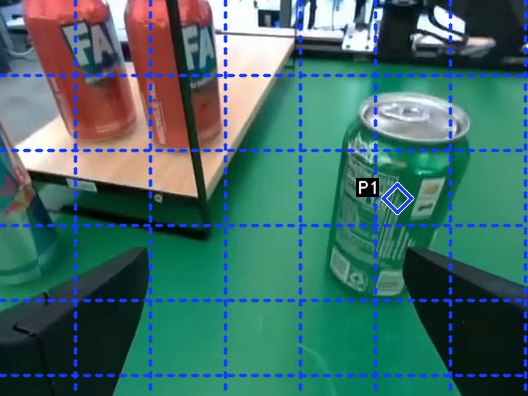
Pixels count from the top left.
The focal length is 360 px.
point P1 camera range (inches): 7
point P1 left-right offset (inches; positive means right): +3
